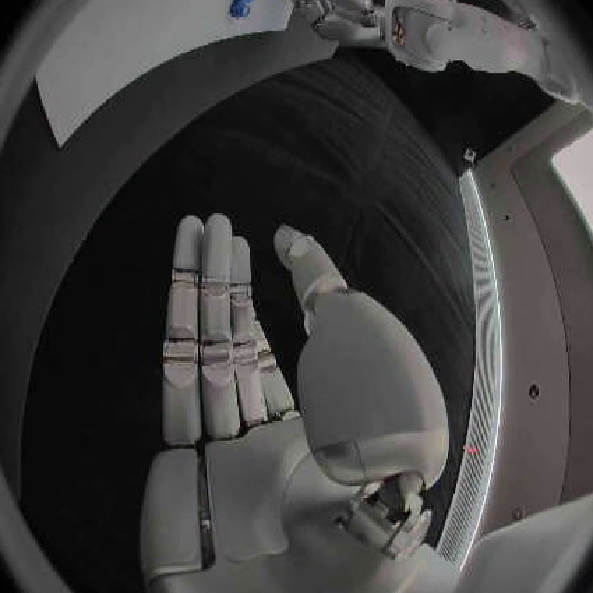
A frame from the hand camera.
- Does the gap between the lens and the spot at x=465, y=316 exceed 2000 mm? Write 1 for yes and 0 for no.
- 0
- whats closer to the camera the spot at x=387, y=207 or the spot at x=278, y=165
- The spot at x=278, y=165 is nearer.
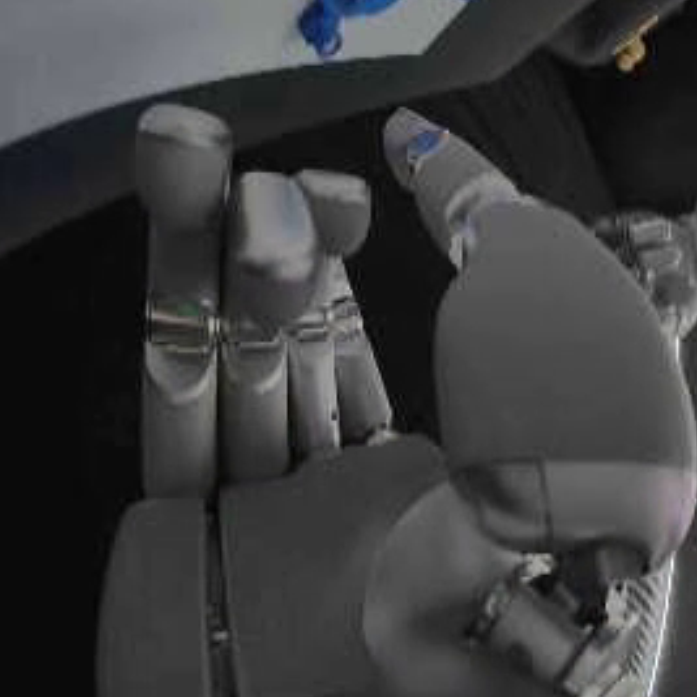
- Does the gap between the lens and the spot at x=570, y=194 exceed 3000 mm? Write 1 for yes and 0 for no.
- 0
- whats closer to the camera the spot at x=693, y=126 or the spot at x=259, y=110
- The spot at x=259, y=110 is nearer.
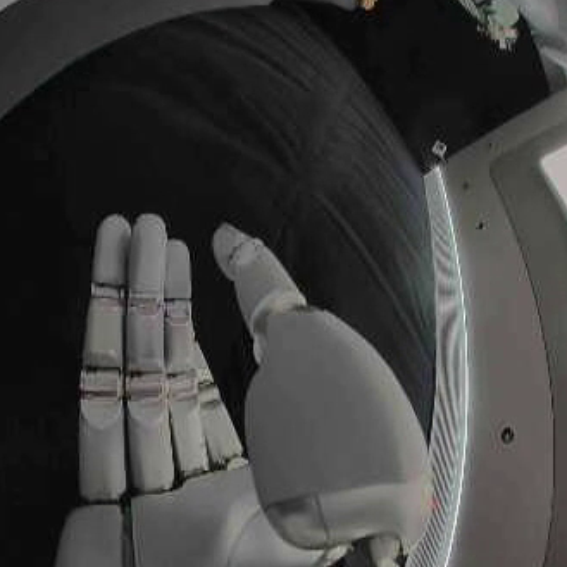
- Does the gap between the lens and the spot at x=283, y=247 exceed 1000 mm? Write 1 for yes and 0 for no.
- 0
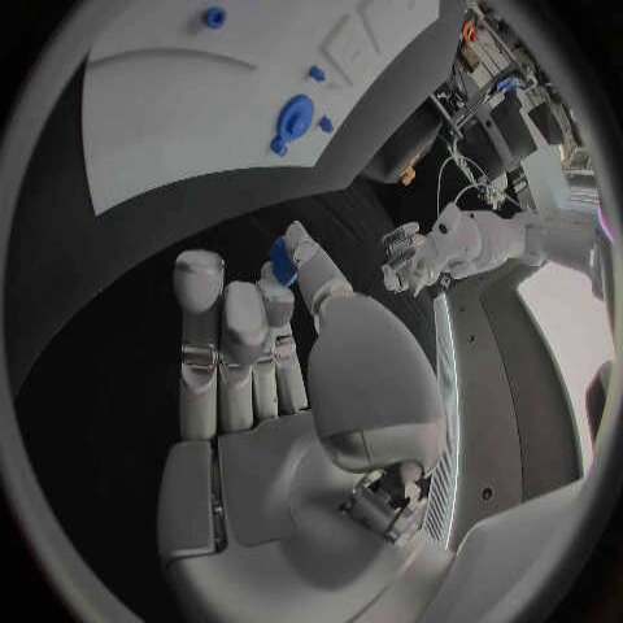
- Does the gap between the lens and the spot at x=377, y=225 exceed 900 mm? Write 1 for yes and 0 for no.
- 1
